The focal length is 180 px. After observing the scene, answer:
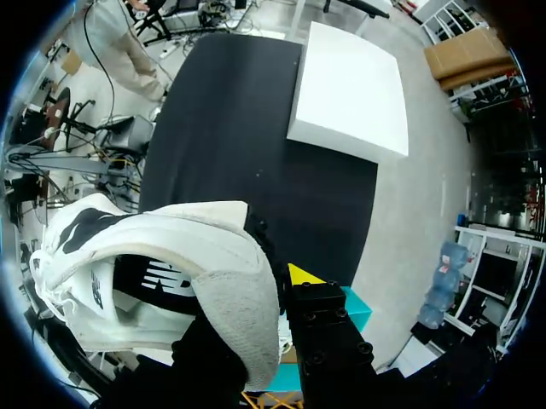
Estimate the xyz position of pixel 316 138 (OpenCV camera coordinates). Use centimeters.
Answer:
(10.6, -15.4, 42.1)

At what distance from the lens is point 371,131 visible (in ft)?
1.130

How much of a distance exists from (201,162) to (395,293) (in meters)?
0.677

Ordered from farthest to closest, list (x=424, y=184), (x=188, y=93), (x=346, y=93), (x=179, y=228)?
(x=188, y=93) > (x=424, y=184) > (x=346, y=93) > (x=179, y=228)

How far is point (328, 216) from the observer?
0.491 meters

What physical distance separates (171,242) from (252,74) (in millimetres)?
560

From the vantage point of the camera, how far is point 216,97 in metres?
0.448

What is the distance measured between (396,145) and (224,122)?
0.453 meters

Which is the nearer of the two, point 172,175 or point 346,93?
point 346,93

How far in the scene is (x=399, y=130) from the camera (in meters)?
0.352

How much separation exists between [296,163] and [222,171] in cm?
19.9

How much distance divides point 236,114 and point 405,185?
53.4 cm

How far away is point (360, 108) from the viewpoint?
34.1cm

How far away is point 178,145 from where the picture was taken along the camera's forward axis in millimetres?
444

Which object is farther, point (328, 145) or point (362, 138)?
point (328, 145)

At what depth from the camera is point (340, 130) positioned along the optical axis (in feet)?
1.109

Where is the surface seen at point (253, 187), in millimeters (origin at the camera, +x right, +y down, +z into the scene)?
(-51, -33, 469)

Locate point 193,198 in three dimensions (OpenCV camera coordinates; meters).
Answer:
(-0.216, -0.006, 0.454)

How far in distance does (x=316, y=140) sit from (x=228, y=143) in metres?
0.231

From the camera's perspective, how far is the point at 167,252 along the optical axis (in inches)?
2.48

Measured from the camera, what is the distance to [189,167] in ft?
1.476

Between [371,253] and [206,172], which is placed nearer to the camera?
[206,172]

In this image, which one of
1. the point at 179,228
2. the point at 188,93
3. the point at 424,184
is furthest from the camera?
the point at 188,93
